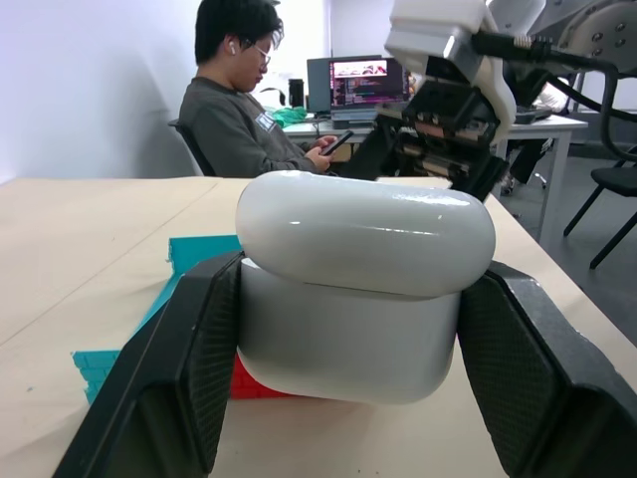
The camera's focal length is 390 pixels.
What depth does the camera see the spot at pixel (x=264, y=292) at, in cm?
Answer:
8.4 centimetres
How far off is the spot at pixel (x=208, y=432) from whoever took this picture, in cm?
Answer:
6.9 centimetres
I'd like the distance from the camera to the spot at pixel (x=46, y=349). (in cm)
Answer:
28.4 centimetres
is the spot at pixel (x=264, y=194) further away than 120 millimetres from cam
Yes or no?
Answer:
no
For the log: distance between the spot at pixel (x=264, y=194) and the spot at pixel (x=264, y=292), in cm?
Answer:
2.1 centimetres
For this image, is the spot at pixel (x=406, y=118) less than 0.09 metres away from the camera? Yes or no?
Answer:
no
